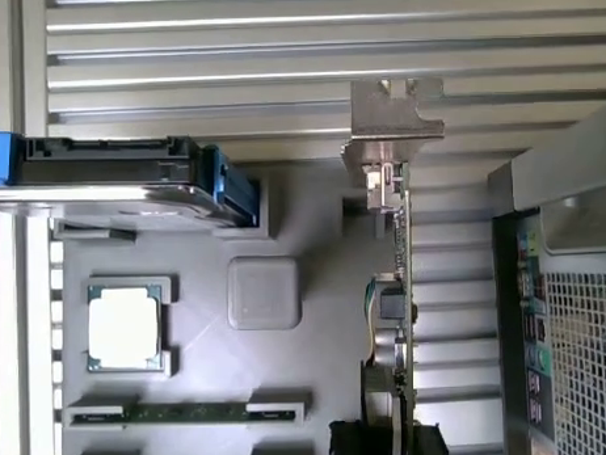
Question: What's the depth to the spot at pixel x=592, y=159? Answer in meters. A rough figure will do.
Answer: About 0.20m.

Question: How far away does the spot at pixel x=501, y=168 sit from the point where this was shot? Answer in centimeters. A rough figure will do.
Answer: About 31cm.

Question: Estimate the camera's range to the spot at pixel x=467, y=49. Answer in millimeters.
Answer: About 357mm.

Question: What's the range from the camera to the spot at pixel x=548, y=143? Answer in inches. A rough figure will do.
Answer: About 10in.

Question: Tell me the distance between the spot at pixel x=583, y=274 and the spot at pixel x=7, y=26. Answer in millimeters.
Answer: About 396mm.

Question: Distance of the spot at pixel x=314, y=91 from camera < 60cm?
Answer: Yes.

